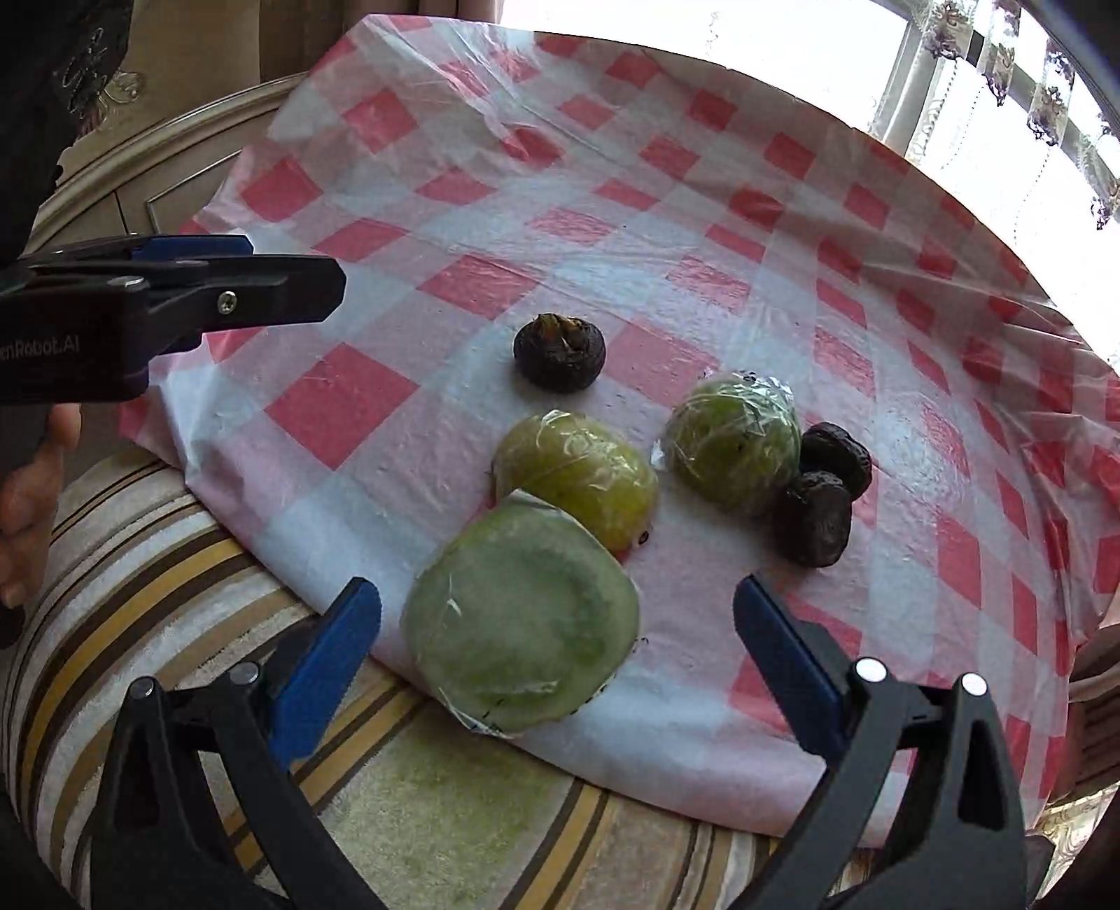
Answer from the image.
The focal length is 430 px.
Prompt: Which is closer: the green wrapped fruit seen at <732, 442>, the red-and-white checked cloth seen at <701, 232>?
a: the green wrapped fruit b: the red-and-white checked cloth
Response: a

Prompt: How far is the yellow-green wrapped fruit seen at <582, 477> from where the picture was taken?
a: 0.095 meters b: 0.065 meters c: 0.138 meters d: 0.201 meters
Response: c

Prompt: width of the dark round fruit seen at <558, 351>?
a: 0.042 meters b: 0.070 meters
Response: a

